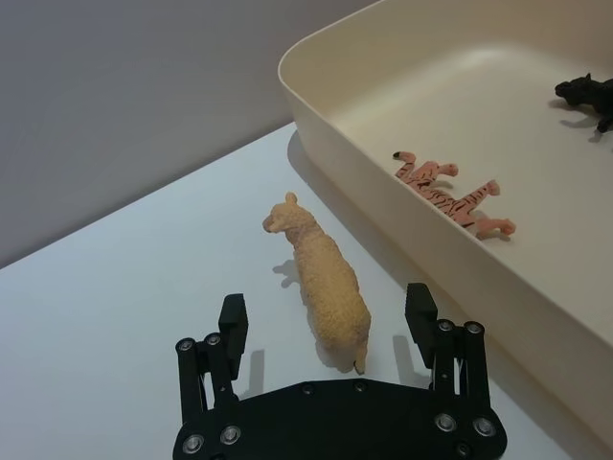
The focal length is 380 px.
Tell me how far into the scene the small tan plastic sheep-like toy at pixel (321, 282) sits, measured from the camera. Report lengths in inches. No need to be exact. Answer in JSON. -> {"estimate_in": 7}
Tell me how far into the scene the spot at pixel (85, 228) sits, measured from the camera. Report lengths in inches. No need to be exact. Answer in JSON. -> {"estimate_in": 12}
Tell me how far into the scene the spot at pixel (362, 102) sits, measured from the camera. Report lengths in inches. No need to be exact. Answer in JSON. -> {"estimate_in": 13}
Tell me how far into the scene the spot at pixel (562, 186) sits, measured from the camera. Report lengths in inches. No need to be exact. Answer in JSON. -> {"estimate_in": 10}
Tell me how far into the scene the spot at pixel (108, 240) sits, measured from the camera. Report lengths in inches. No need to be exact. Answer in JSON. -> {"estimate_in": 11}
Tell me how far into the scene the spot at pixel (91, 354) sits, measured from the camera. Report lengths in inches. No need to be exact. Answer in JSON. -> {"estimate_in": 9}
